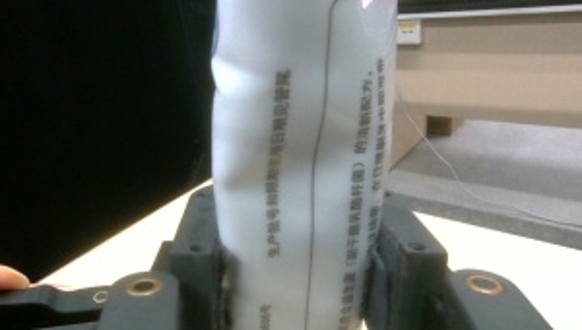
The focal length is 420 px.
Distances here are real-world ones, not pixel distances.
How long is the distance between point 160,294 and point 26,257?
130.2 centimetres

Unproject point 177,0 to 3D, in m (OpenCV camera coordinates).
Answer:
(-0.361, -0.517, 1.330)

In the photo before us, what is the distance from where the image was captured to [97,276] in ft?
1.456

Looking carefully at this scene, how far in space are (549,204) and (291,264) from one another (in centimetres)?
175.7

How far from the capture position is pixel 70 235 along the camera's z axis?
122.7 centimetres

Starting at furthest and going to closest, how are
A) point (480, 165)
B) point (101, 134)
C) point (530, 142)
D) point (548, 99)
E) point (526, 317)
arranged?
point (530, 142) > point (480, 165) > point (548, 99) > point (101, 134) > point (526, 317)

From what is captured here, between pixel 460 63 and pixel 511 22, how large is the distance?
0.601 ft

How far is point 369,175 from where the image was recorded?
84 millimetres

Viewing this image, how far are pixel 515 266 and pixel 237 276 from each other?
0.393 meters

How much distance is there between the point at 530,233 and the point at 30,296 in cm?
159.1

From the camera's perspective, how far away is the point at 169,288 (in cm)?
6.9

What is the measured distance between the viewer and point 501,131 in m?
2.180

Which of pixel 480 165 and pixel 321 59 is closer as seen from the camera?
pixel 321 59

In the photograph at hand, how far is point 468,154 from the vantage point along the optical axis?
1991 mm

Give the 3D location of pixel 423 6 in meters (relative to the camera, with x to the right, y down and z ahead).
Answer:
(0.307, -0.369, 1.040)

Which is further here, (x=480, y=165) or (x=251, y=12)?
(x=480, y=165)

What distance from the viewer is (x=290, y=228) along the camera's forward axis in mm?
78

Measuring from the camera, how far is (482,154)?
1.977 meters

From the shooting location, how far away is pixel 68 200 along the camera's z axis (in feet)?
3.948

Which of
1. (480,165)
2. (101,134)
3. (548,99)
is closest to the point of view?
(101,134)

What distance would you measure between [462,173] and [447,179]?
0.273 feet

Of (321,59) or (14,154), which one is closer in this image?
(321,59)

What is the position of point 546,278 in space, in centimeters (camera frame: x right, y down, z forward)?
(22.3, 10.0, 38.5)
